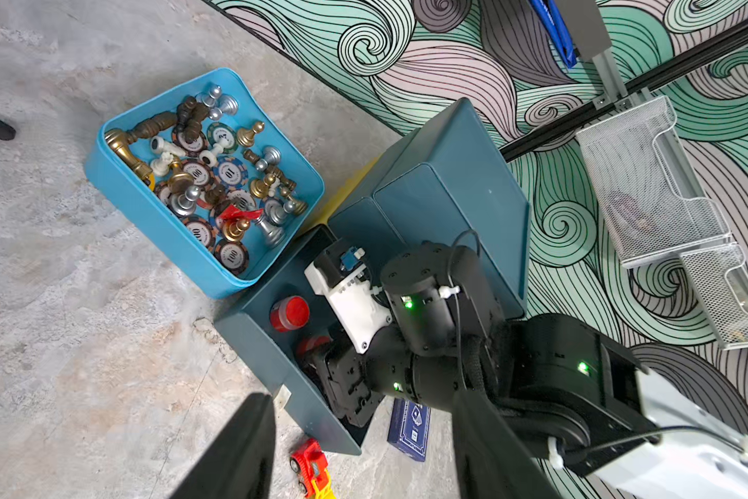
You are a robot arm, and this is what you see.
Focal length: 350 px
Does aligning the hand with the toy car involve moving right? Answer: no
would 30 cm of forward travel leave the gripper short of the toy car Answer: no
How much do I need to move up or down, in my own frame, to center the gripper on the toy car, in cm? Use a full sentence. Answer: Looking through the wrist camera, the vertical separation between the gripper's forward line and the toy car is 29 cm down.
